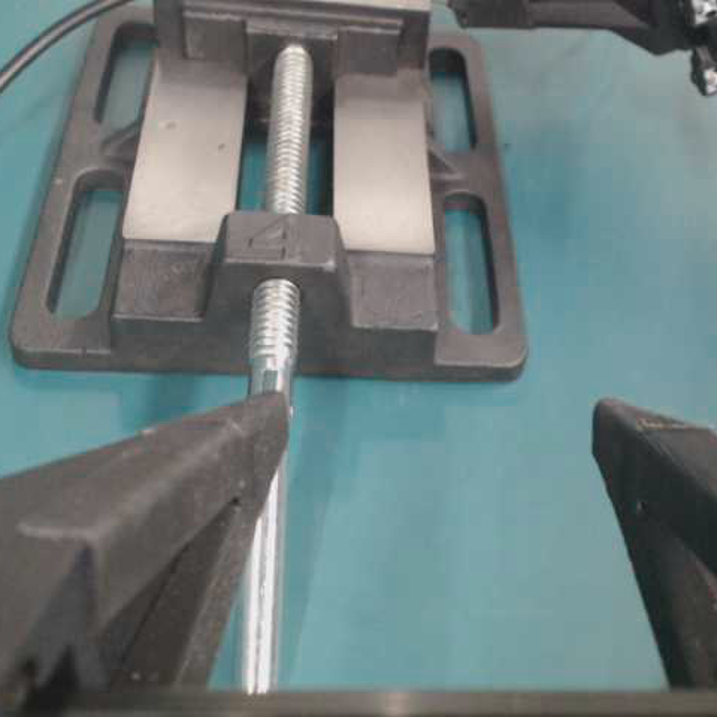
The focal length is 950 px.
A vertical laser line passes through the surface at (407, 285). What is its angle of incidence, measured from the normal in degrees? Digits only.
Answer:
4
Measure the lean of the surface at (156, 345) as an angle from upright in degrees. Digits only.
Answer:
2
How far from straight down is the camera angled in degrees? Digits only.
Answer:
38
